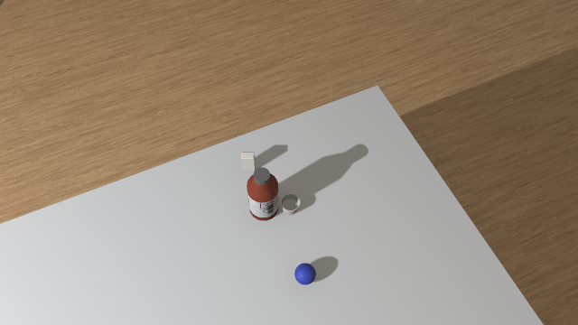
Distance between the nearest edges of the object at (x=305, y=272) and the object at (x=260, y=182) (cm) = 11.8
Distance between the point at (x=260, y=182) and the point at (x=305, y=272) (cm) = 18.3
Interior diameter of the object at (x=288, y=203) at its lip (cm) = 3.6
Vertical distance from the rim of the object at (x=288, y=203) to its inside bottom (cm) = 1.7
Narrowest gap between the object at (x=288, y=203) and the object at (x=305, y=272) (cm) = 11.0
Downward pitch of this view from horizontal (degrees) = 59
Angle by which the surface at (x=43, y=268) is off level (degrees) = 0
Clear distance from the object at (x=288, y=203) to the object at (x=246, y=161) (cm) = 9.4
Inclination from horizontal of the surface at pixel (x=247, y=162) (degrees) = 89
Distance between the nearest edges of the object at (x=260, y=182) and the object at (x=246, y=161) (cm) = 5.9
